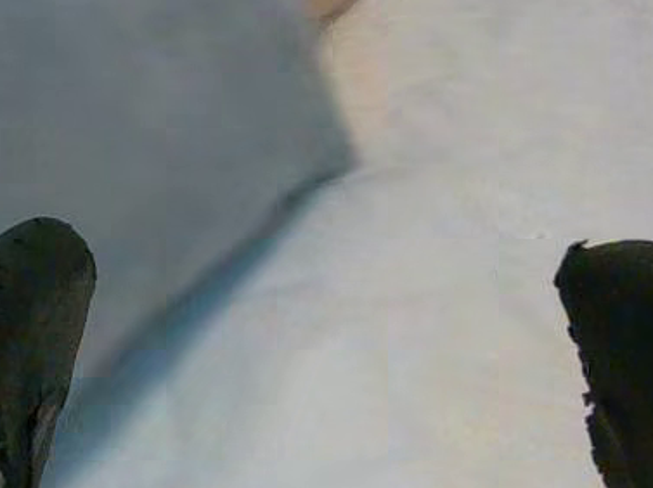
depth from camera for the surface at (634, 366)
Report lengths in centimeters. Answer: 8.6
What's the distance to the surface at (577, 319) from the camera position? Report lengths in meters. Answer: 0.101
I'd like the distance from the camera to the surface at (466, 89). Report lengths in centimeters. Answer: 55.3
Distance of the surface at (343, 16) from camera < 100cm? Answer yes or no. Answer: Yes.
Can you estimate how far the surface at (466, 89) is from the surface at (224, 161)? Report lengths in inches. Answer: 9.9
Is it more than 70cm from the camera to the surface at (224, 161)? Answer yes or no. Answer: No.
